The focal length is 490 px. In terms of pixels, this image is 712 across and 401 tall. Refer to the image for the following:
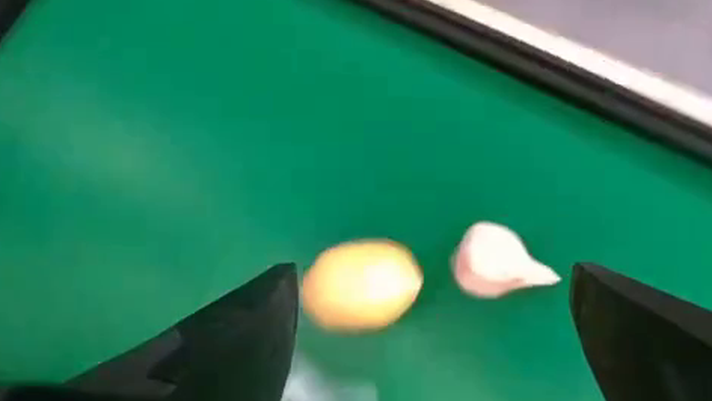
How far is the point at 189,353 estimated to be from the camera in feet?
0.22

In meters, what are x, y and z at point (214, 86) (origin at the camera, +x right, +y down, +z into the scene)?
(-0.121, -0.099, 0.437)

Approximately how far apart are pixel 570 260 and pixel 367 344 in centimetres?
15.0

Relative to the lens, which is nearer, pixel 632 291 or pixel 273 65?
pixel 632 291

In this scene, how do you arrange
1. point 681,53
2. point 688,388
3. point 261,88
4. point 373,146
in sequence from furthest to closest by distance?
1. point 681,53
2. point 261,88
3. point 373,146
4. point 688,388

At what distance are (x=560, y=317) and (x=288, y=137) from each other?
0.24m

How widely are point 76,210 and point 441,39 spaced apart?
0.35m

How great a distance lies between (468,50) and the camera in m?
0.37

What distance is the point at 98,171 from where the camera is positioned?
1.484ft

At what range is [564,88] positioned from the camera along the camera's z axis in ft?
1.10

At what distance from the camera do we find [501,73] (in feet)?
1.18

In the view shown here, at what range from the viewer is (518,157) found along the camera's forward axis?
342 millimetres

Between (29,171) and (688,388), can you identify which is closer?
(688,388)

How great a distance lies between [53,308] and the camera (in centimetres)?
43.0

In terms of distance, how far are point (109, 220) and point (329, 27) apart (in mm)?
250

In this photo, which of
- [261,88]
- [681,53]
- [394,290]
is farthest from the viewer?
[681,53]

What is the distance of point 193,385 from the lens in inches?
2.49

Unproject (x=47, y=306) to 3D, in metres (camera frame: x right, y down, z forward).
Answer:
(-0.259, 0.090, 0.432)

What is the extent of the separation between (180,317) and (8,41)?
1.196 ft

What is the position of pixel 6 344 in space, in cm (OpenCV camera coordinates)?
(-29.4, 12.2, 43.5)

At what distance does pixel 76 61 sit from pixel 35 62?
0.166 ft

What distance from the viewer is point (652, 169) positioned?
0.31m

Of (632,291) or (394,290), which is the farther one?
(394,290)
